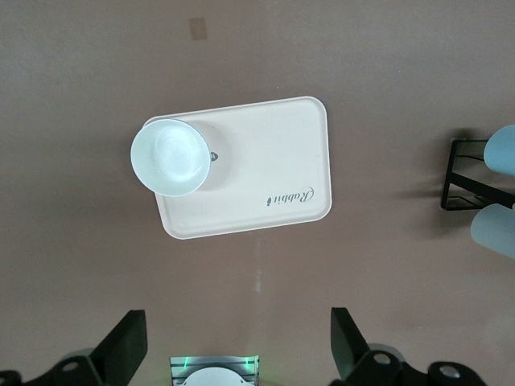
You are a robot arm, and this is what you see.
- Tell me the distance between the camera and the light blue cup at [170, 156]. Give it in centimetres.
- 51.1 cm.
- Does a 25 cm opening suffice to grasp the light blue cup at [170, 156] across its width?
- Yes.
